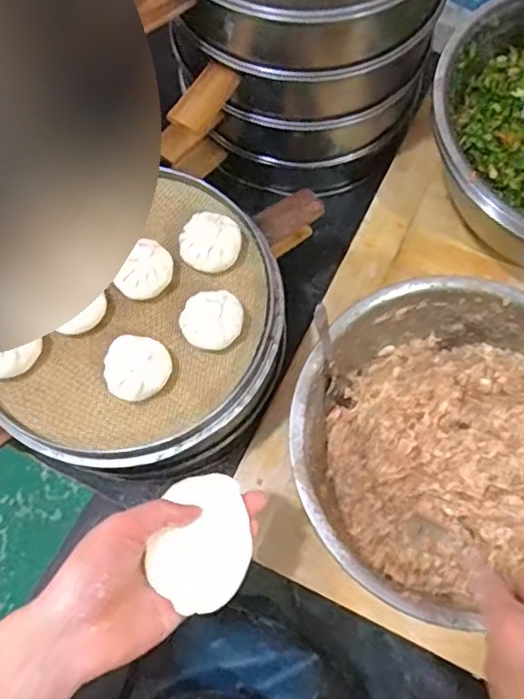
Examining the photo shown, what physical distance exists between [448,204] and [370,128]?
0.372 ft

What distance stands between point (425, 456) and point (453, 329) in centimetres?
12.8

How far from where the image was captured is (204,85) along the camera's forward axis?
1.682 ft

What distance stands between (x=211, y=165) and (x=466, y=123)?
0.26 m

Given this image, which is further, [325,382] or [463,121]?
[463,121]

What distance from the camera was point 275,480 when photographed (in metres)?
0.55

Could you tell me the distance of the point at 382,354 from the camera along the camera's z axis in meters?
0.56

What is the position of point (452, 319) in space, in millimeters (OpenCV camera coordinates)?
(169, -27, 542)

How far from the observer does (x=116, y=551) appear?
36.8 cm

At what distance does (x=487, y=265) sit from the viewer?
61.9 centimetres

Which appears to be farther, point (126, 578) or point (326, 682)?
point (326, 682)

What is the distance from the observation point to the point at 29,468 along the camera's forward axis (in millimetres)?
1306

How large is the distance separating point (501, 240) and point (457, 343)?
0.14m

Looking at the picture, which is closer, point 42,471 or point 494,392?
point 494,392

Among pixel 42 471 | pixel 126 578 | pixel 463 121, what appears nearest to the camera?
pixel 126 578

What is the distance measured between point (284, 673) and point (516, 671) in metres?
0.23

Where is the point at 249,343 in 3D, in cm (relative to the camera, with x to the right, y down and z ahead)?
(-1.0, -0.5, 49.5)

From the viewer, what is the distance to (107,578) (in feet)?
1.17

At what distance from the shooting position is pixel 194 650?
0.51m

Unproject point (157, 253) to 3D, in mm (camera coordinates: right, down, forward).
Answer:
(-83, -77, 492)

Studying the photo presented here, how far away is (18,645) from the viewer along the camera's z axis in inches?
13.47

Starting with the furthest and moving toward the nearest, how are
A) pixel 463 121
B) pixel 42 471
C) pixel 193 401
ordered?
pixel 42 471
pixel 463 121
pixel 193 401

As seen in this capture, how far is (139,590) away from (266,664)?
18.2 centimetres
